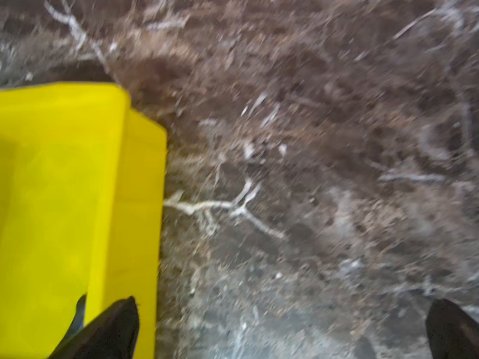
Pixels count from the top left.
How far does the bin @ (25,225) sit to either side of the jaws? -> left by 0.231 m
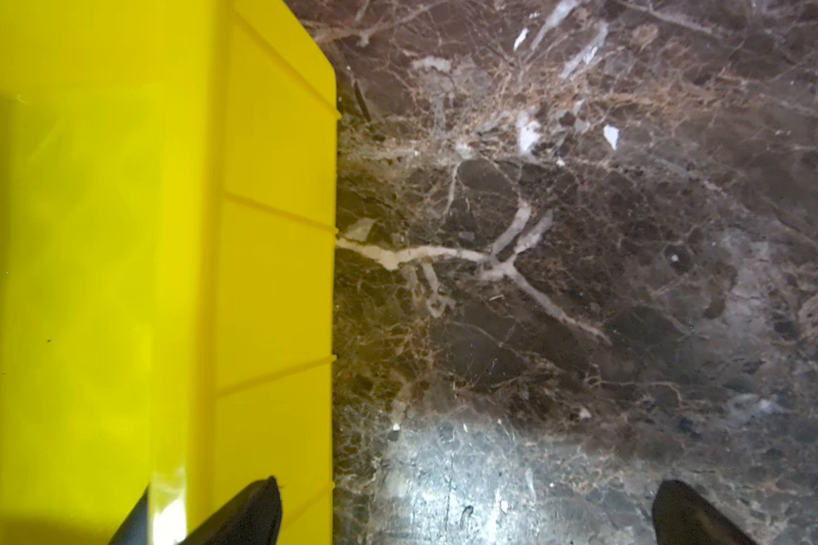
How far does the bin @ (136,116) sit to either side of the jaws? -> left by 0.137 m
